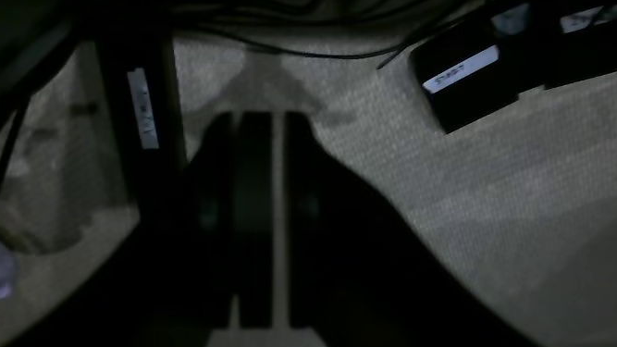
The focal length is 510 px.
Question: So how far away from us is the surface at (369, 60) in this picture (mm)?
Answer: about 470 millimeters

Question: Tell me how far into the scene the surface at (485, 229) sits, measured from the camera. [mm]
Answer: about 570 millimeters

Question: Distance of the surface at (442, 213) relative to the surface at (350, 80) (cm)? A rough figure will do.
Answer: about 19 centimeters

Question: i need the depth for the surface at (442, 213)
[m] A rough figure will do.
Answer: about 0.55 meters

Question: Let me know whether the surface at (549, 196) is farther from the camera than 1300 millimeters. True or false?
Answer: false

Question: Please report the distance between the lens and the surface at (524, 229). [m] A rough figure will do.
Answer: about 0.57 meters

